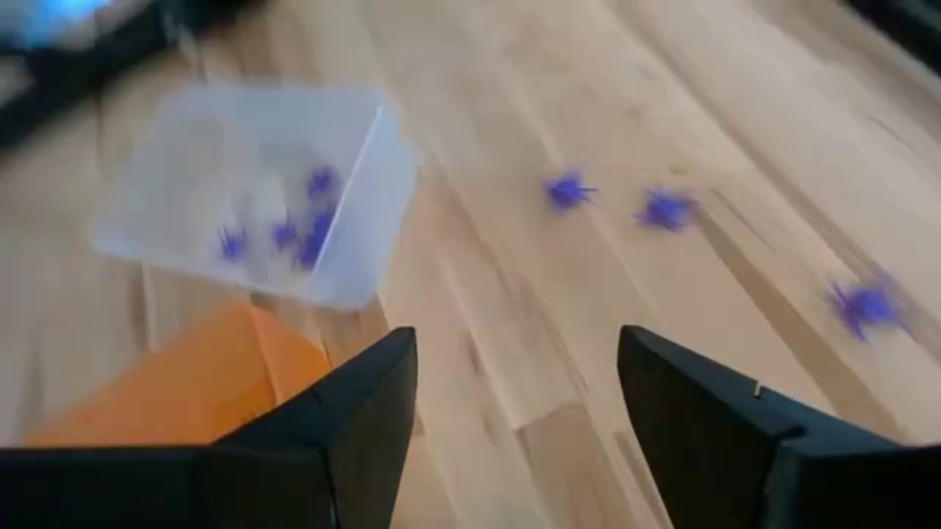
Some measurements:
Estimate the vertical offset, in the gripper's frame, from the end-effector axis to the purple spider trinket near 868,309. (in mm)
down: 39 mm

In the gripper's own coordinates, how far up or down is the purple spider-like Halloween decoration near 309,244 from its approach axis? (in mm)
down: 46 mm

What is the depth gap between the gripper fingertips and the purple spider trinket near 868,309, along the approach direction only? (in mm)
roughly 98 mm

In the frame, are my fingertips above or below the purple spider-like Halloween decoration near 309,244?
below

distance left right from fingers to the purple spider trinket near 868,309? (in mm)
right: 165 mm

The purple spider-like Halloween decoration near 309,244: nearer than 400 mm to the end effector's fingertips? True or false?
true

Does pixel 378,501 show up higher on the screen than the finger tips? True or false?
false

